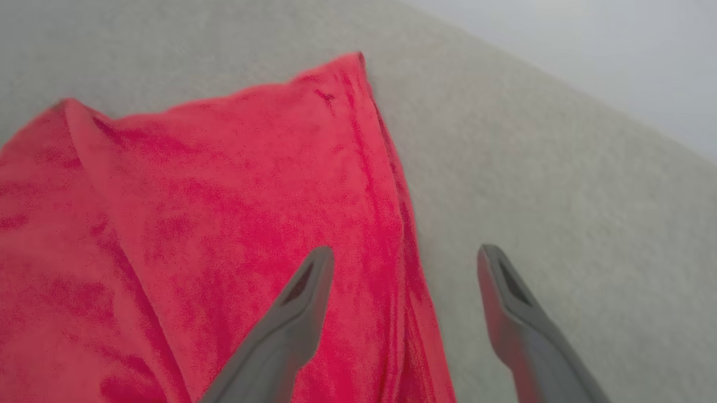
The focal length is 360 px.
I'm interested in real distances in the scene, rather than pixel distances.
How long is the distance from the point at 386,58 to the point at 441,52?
0.045 m

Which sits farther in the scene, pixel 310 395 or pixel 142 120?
pixel 142 120

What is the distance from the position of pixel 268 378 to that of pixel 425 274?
0.461ft

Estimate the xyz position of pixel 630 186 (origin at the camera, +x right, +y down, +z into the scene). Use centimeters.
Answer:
(17.8, -1.0, 21.4)

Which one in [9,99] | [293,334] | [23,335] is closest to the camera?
[293,334]

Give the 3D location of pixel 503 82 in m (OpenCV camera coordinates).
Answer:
(0.110, -0.091, 0.260)

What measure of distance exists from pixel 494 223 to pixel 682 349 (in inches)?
4.67

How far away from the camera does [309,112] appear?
10.01 inches

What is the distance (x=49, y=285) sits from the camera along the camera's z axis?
0.216m

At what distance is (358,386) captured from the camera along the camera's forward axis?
0.180 m

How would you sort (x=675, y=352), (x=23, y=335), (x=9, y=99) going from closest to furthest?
1. (x=675, y=352)
2. (x=23, y=335)
3. (x=9, y=99)

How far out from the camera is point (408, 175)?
0.745 ft

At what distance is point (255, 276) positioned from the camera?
204 millimetres

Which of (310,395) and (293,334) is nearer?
(293,334)

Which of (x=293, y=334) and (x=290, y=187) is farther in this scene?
(x=290, y=187)

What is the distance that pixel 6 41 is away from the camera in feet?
1.055

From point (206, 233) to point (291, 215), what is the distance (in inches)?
1.90

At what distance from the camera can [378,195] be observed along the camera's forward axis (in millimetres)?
219

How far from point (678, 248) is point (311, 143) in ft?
0.786

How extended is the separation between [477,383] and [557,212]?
0.365 ft

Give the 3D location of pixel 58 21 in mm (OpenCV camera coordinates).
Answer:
(-266, -159, 327)

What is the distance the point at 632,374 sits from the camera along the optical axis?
16.8 cm

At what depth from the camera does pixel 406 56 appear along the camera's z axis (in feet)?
0.910
